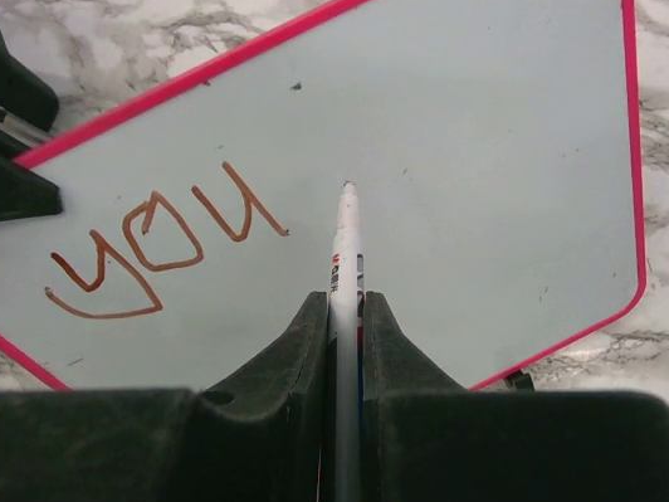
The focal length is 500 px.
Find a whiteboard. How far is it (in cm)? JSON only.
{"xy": [458, 87], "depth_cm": 23.6}
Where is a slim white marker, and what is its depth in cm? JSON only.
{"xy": [346, 293], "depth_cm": 14.0}
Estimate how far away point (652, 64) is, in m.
0.427
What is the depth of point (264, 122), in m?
0.217
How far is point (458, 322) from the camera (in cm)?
31.6
